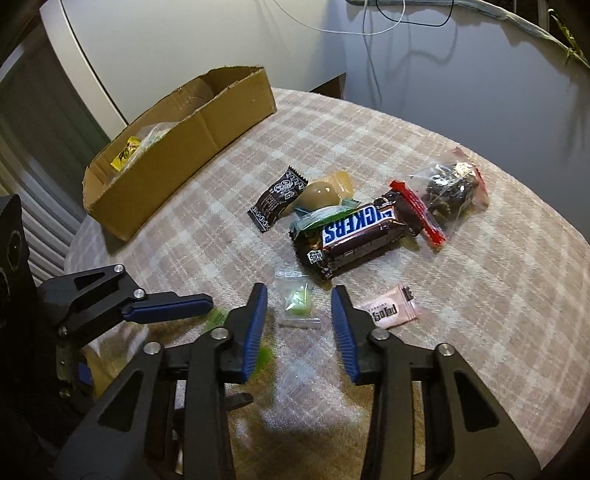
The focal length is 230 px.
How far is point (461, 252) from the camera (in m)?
0.126
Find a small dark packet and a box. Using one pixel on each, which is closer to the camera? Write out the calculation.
Small dark packet: at (275, 199), depth ≈ 16.8 cm
Box: at (218, 105), depth ≈ 20.0 cm
Compare the depths: 16.8 < 20.0
Closer: small dark packet
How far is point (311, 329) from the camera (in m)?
0.126
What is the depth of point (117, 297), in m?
0.101
